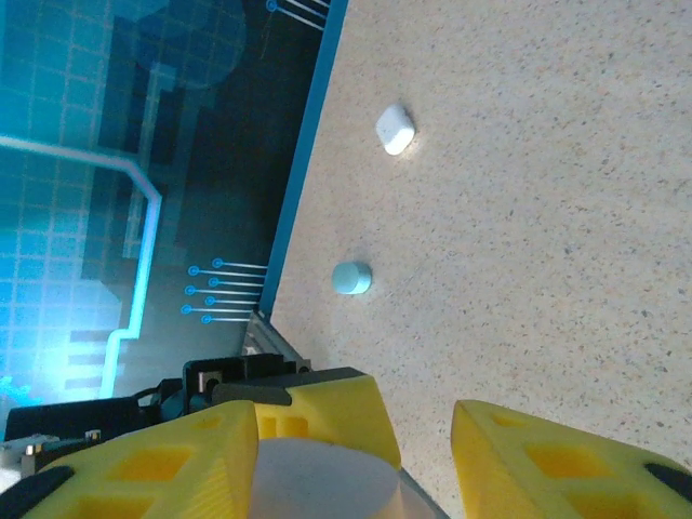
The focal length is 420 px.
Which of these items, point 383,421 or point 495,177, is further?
point 495,177

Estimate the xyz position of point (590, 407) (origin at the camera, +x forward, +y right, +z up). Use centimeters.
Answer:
(31.7, 18.4, -10.8)

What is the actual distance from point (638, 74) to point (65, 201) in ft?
2.244

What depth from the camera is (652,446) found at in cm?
28.4

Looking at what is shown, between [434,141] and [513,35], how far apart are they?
0.409 feet

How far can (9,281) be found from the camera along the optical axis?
594 millimetres

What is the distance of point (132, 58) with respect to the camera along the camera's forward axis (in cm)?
58.5

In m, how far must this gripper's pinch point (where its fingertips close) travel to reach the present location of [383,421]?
0.048

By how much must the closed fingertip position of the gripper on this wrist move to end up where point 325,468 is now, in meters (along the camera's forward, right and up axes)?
(0.009, -0.007, -0.015)

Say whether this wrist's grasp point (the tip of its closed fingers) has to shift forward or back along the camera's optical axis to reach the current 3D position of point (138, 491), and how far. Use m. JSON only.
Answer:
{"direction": "back", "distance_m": 0.035}

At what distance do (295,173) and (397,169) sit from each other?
0.270m

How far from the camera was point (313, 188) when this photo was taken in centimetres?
67.7

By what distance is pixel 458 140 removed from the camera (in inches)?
17.47

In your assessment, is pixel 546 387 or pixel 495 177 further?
pixel 495 177

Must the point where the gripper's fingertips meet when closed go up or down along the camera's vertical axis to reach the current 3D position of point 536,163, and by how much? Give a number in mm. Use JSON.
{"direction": "up", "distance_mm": 123}

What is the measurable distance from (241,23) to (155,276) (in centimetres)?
42.4

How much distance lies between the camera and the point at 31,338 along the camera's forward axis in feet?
2.073

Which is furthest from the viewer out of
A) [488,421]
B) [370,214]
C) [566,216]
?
[370,214]

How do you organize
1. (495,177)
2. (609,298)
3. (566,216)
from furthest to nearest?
(495,177) > (566,216) > (609,298)

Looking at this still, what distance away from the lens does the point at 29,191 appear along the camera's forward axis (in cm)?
57.2

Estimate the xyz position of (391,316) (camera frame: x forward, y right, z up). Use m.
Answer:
(0.502, 0.053, -0.062)

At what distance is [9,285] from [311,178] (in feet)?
1.523

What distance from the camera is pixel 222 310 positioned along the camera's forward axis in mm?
785

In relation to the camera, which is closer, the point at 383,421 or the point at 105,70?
the point at 383,421

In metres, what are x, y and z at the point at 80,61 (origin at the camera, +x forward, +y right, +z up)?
(0.556, -0.354, 0.269)

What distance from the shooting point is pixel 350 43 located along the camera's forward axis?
627 mm

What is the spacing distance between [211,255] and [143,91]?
277mm
